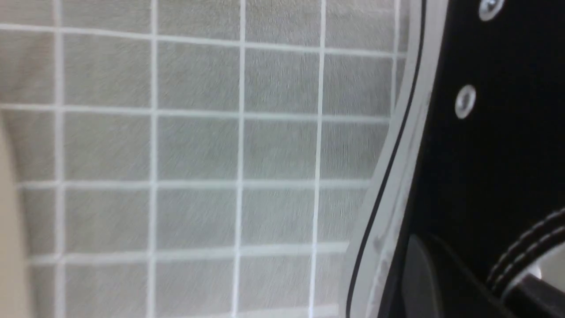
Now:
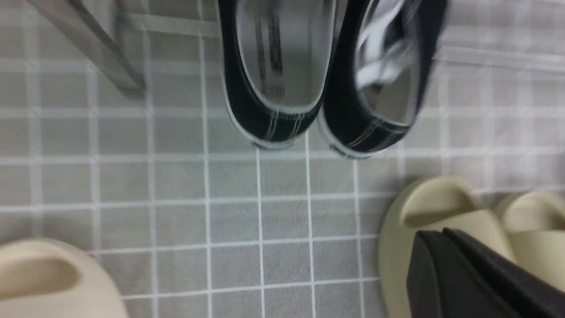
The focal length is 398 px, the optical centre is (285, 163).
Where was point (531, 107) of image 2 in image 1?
out of view
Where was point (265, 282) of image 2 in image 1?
[247, 109]
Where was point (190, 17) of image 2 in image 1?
out of view
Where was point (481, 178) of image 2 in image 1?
out of view
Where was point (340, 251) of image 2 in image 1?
[364, 75]
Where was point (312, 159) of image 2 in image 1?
out of view
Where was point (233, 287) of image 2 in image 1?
[195, 111]
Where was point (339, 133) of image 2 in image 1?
out of view
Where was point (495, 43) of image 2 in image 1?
out of view
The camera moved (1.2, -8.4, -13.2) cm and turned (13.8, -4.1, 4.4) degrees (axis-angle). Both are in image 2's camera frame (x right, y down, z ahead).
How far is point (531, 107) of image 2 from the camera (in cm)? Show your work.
In image 1: out of view, so can't triangulate
Depth by eye ≈ 43.7 cm
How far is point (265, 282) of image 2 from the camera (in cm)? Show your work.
In image 1: (247, 109)
Lens distortion: small
Without the rotation = (247, 109) rotated by (-13.8, 4.1, -4.4) degrees = (275, 207)
Parallax in y = 207 - 282 = -75 px
Pixels from centre = 207 - 163 = 44 px
Depth = (focal length * move down - pixels from centre * move ahead) / parallax = (398 * (-8.4) - 44 * (-13.2)) / (-75) = (-3343.2 - (-580.8)) / (-75) = -2762.4 / (-75) = 36.8 cm
